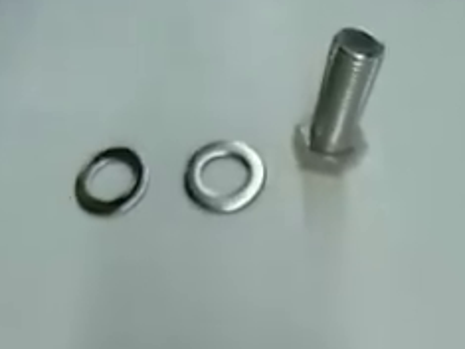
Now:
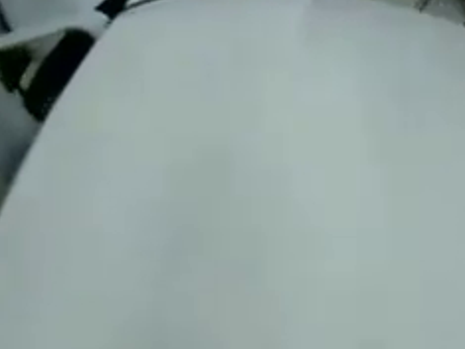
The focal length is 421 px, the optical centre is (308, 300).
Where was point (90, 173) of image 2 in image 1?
[40, 16]
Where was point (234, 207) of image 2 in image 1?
[174, 1]
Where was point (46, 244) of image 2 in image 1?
[1, 70]
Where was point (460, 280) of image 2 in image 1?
[401, 28]
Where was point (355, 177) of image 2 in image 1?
out of view
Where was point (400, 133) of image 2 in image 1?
out of view
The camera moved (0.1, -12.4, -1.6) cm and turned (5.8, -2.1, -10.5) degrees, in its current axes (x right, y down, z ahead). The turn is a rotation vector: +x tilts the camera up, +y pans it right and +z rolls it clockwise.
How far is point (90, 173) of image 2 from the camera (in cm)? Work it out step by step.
In image 1: (40, 16)
Lens distortion: too large to triangulate
Estimated depth: about 24.1 cm
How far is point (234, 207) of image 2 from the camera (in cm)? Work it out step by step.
In image 1: (174, 1)
Lens distortion: too large to triangulate
Estimated depth: about 24.6 cm
